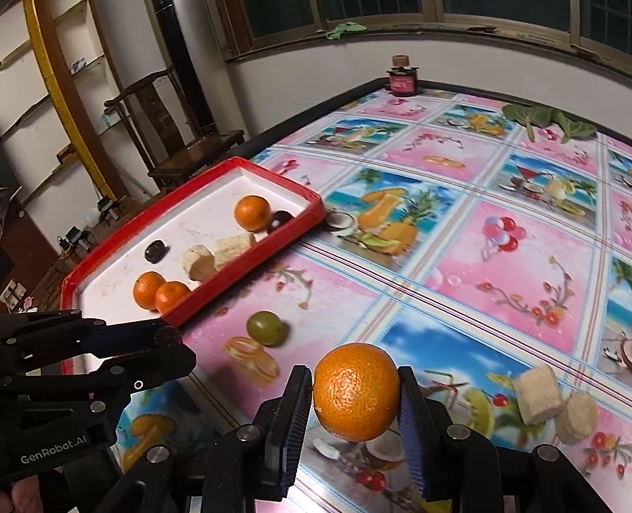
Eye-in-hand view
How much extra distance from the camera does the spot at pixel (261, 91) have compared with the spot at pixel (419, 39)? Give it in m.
approximately 0.79 m
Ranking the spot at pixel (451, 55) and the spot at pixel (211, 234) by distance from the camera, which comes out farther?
the spot at pixel (451, 55)
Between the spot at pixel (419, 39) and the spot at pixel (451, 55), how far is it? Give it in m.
approximately 0.16 m
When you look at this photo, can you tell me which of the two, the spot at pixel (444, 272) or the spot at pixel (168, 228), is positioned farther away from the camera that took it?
the spot at pixel (168, 228)
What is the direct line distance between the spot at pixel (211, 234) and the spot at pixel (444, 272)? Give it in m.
approximately 0.24 m
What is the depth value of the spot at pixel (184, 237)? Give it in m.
approximately 0.34 m
